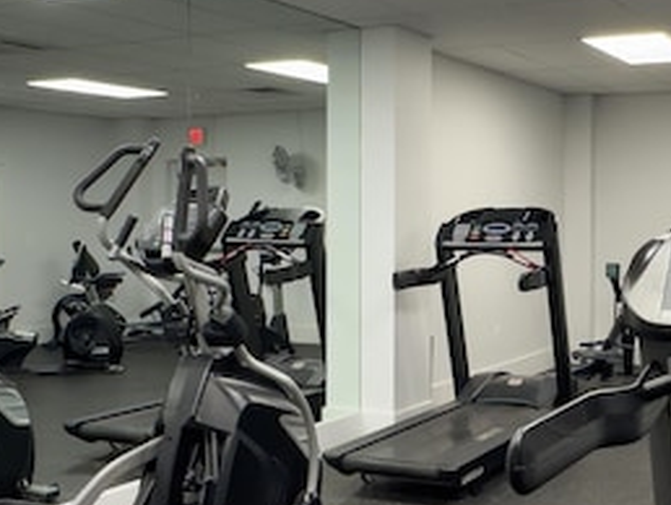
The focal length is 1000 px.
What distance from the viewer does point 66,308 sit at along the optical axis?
5787 millimetres

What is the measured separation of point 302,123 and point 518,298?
9.68ft

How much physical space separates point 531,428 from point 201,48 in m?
4.84

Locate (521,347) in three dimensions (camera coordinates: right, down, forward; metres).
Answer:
(1.62, 0.83, 8.53)

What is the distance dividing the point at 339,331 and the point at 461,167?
5.88 feet

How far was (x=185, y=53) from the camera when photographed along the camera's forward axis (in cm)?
594

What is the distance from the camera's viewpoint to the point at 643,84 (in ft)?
26.8

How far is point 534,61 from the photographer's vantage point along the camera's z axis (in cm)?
717

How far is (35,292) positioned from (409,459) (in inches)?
80.8

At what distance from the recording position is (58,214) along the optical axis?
16.7 ft

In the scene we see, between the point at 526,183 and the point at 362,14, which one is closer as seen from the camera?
the point at 362,14

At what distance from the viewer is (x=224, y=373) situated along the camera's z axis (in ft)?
12.5

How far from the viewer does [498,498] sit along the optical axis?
490 centimetres

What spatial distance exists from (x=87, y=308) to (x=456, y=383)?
226 cm

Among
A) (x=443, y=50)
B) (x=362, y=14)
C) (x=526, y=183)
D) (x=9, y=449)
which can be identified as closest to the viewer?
(x=9, y=449)

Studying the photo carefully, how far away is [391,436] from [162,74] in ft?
8.37

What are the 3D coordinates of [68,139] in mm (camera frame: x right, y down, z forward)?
(-1311, -569, 5271)

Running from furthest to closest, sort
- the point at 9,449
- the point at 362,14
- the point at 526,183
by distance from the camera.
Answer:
the point at 526,183 → the point at 362,14 → the point at 9,449

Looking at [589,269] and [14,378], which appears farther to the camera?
[589,269]

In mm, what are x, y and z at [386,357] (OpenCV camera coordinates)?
(331, 657, 6248)

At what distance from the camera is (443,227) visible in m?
6.09

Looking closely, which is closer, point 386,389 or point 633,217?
point 386,389

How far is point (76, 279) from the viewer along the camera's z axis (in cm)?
552
